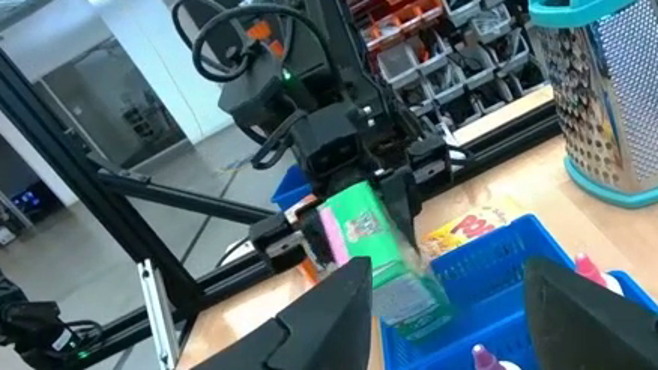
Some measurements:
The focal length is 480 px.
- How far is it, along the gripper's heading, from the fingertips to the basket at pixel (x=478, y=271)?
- 28.3 centimeters
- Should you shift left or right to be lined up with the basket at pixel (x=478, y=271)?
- Right
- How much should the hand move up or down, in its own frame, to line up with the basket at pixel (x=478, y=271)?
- Down by 16.3 centimeters
